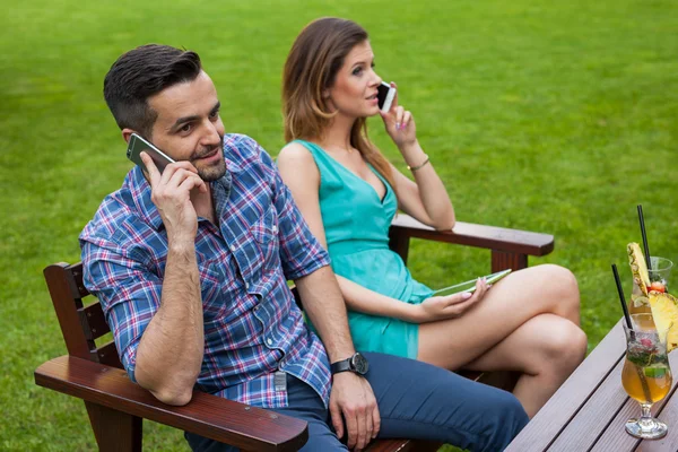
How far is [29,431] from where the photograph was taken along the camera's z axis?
366cm

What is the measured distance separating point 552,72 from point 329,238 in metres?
7.13

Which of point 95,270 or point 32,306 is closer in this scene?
point 95,270

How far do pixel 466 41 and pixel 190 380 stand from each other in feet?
33.6

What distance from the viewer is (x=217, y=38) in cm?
1312

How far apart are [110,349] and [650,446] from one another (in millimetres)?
1503

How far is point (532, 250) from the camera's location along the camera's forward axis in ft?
10.7

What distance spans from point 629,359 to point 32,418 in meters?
2.55

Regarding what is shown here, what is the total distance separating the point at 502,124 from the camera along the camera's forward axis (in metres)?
7.89

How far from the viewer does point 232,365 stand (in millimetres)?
2562

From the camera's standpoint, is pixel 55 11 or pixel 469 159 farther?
pixel 55 11

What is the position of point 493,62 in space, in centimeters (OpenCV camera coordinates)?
(180, -190, 1046)

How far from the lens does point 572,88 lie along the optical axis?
8.94 metres

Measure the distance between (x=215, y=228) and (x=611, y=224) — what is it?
3657 millimetres

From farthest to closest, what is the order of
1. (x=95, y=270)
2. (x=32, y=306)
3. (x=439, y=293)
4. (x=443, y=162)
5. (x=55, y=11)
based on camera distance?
(x=55, y=11) > (x=443, y=162) > (x=32, y=306) > (x=439, y=293) > (x=95, y=270)

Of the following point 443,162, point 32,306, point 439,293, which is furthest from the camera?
point 443,162

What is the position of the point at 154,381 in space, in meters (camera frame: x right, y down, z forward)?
(-0.45, 0.38, 2.20)

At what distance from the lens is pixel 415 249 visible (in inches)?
217

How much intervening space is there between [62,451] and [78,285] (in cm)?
131

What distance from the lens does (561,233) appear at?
18.2 feet

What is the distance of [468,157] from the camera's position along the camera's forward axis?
23.2ft

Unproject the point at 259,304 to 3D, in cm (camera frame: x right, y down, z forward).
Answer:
(-23, 23, 260)

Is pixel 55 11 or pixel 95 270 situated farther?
pixel 55 11
